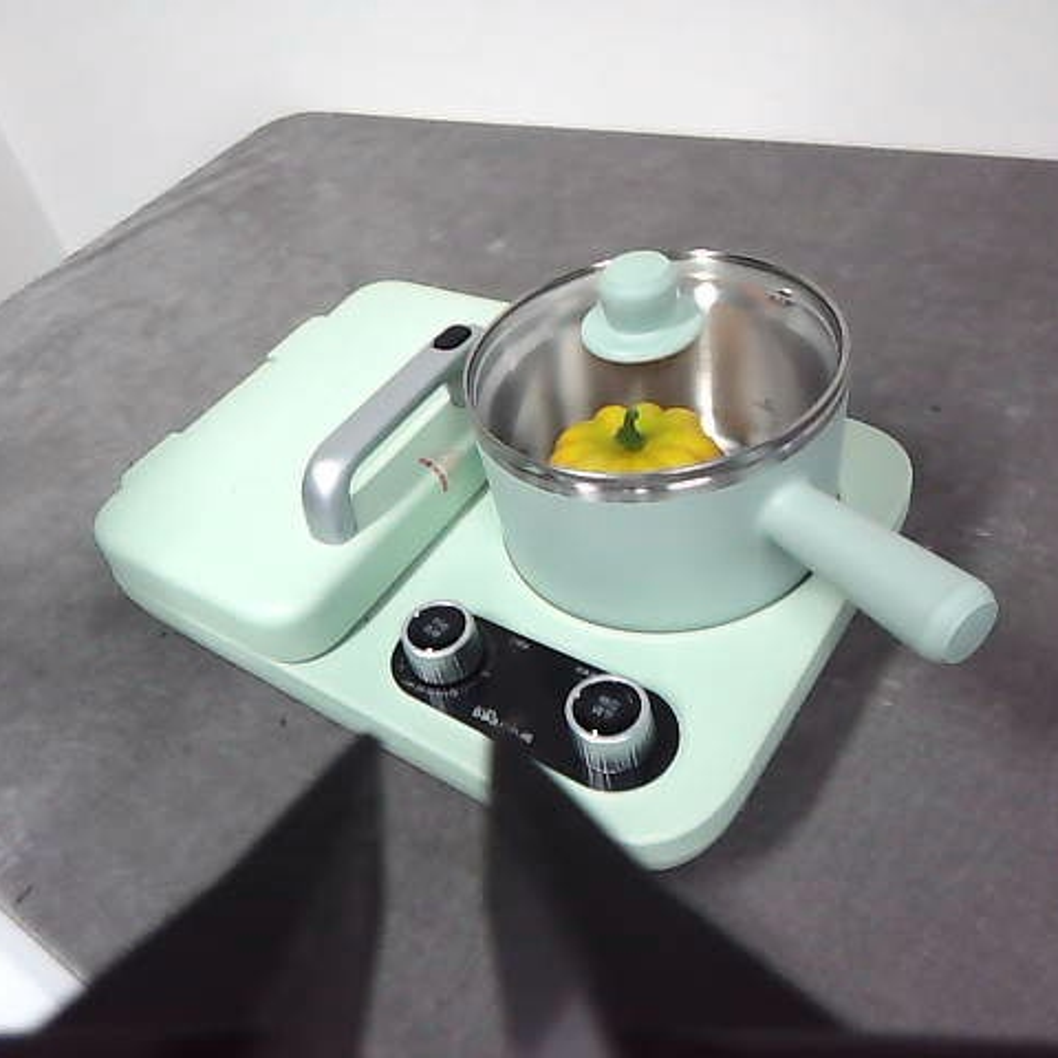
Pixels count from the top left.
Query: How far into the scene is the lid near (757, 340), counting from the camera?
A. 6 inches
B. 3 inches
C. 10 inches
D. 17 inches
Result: D.
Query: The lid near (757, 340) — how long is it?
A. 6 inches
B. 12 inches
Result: A.
